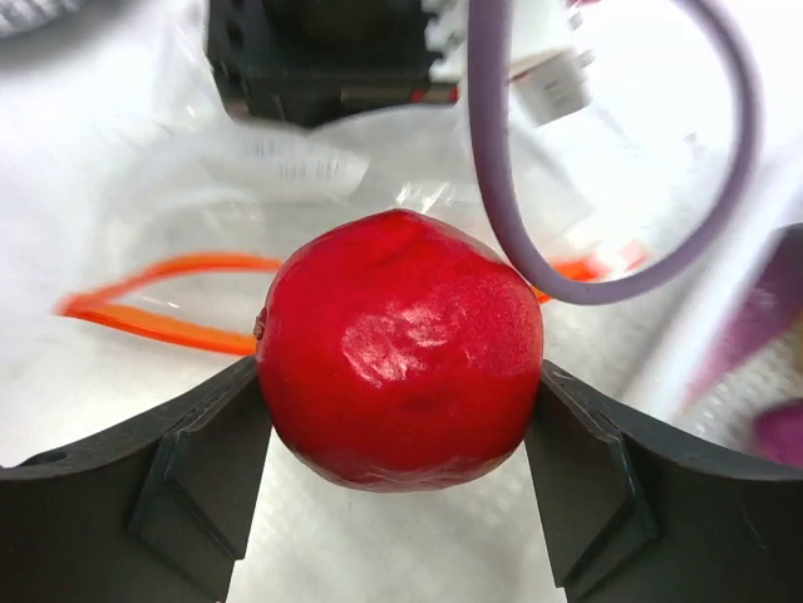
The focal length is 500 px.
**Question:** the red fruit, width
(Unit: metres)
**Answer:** 0.068 meters

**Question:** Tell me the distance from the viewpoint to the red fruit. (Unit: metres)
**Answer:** 0.101 meters

